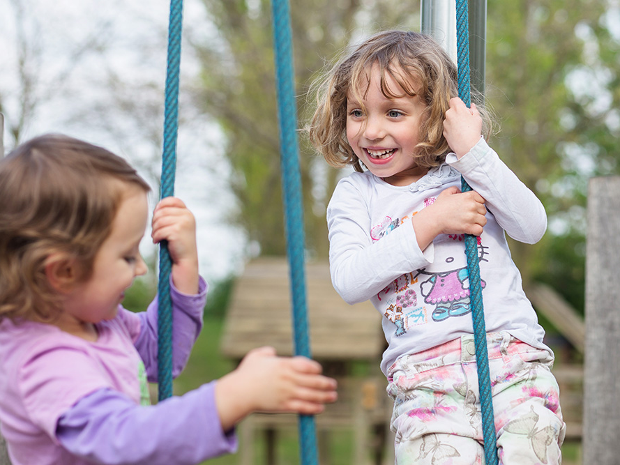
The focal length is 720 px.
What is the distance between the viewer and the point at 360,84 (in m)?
1.74

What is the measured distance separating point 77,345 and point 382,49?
3.40 ft

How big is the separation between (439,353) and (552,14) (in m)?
8.11

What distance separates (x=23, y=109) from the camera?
7.22 meters

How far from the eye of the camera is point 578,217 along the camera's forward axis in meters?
11.4

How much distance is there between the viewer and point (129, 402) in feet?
3.67

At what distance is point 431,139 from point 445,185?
0.14 m

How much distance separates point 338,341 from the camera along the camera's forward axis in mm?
6669

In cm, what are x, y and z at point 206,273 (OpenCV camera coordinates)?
(-176, 70, 1213)

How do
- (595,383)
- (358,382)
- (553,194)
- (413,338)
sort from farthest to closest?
1. (553,194)
2. (358,382)
3. (595,383)
4. (413,338)

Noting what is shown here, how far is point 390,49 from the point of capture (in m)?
1.77

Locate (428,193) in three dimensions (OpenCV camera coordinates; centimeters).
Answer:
(29, -9, 174)

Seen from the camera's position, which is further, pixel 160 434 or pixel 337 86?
pixel 337 86

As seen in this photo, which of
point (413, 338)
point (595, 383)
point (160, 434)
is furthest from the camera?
point (595, 383)

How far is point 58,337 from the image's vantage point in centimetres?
119

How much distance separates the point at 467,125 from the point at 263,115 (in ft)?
25.1

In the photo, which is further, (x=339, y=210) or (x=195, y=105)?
(x=195, y=105)

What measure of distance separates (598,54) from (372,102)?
8219 mm

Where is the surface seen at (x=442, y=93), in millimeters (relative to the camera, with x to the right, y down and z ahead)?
(316, -331, 1711)

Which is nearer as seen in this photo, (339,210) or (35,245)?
(35,245)

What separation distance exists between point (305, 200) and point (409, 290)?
7.69 m

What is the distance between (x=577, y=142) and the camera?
914cm

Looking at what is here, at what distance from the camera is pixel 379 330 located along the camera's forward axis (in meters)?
6.87
